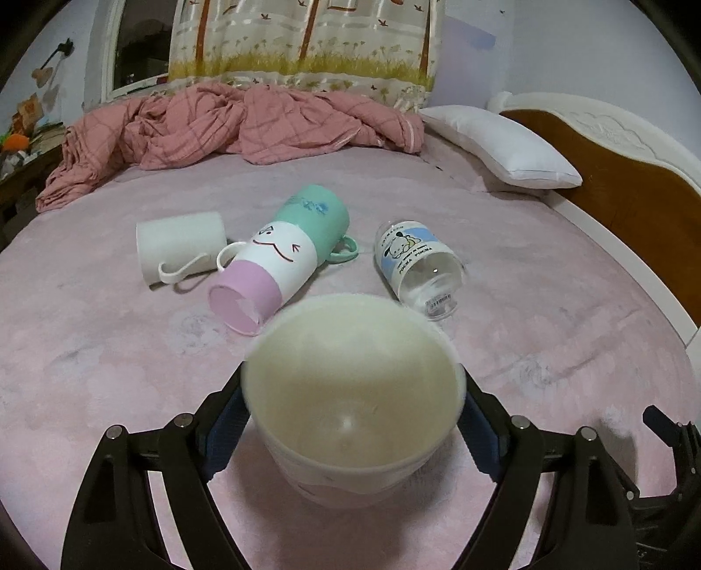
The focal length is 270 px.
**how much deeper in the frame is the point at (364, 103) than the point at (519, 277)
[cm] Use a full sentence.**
The point at (364, 103) is more remote from the camera than the point at (519, 277) by 49.9 centimeters.

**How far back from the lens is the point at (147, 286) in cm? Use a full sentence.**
From the viewpoint of this photo, the point at (147, 286) is 27.2 centimeters away.

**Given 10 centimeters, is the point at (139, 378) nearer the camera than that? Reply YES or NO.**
NO

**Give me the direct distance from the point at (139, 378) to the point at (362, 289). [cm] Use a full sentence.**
Between the point at (139, 378) and the point at (362, 289), the distance is 26.1 centimeters.

